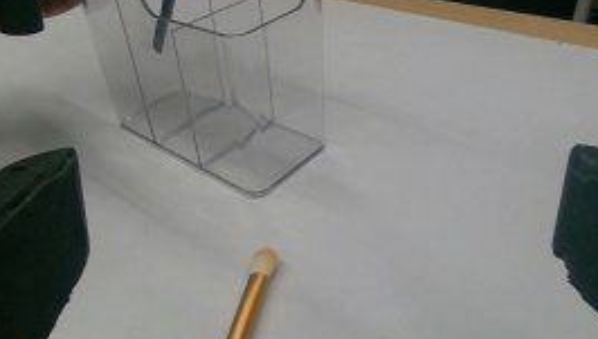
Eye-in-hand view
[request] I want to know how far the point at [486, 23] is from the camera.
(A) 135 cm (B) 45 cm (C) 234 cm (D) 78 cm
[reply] (B)
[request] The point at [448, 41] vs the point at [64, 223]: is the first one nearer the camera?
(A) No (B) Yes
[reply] (A)
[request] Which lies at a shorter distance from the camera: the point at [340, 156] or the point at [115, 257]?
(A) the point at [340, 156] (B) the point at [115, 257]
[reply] (B)
